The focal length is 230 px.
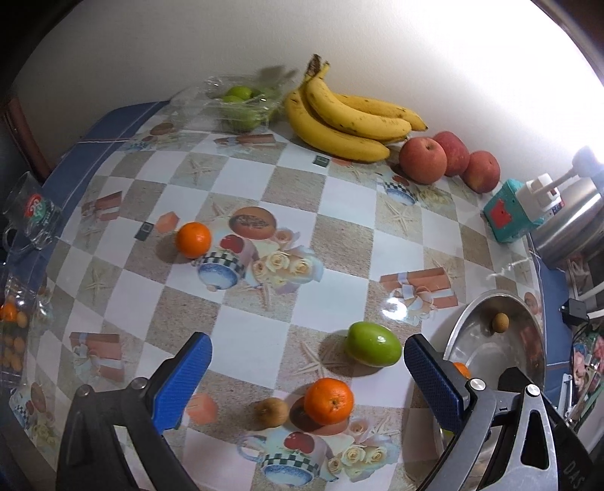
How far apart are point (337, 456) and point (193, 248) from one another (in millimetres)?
229

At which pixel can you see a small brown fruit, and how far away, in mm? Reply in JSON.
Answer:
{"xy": [271, 412], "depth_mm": 148}

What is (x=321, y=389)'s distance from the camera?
155 millimetres

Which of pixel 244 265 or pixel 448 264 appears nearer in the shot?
pixel 244 265

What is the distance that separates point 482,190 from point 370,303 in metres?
0.315

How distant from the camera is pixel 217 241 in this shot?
0.226 metres

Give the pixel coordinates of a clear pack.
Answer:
(239, 104)

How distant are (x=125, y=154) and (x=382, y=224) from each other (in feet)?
1.351

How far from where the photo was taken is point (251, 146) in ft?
0.944

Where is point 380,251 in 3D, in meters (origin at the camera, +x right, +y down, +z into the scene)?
(0.080, -0.015, 0.240)

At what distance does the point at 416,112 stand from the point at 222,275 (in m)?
0.401

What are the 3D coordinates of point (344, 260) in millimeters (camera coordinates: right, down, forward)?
(39, -5, 232)

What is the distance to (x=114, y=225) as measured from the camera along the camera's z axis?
21.8cm

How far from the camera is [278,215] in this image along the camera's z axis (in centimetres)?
24.5

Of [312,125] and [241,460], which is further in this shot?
[312,125]

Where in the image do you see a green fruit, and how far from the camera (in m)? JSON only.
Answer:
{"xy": [373, 349], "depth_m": 0.168}

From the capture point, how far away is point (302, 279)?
21.9 centimetres

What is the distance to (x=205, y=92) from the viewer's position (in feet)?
1.024

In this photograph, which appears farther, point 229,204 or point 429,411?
point 229,204

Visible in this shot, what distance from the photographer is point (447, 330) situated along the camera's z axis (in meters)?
0.211
